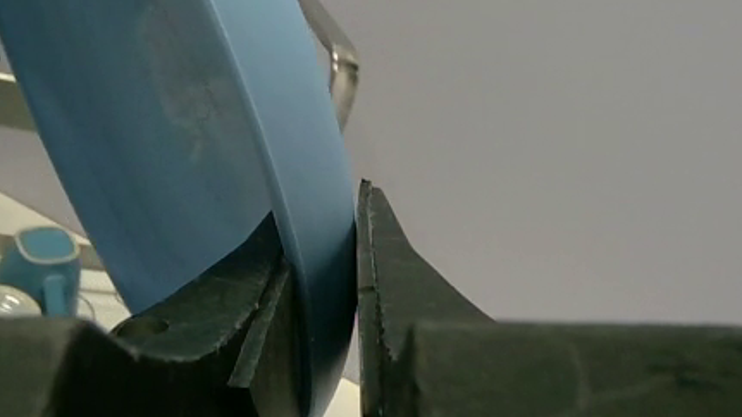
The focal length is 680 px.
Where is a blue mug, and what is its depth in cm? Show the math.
Position in the image: (40, 262)
Edge pixels: (10, 244), (78, 286)
Size in the image = sqrt((78 - 10)**2 + (286 - 244)**2) = 80 px
Physical size ~ 6.6 cm
Distance = focal length * physical size / size in the image = 680 * 6.6 / 80 = 56.1 cm
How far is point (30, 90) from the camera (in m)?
0.239
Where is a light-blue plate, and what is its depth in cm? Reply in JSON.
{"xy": [159, 43], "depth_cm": 19.8}
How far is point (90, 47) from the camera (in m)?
0.221
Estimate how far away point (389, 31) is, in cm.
68.2
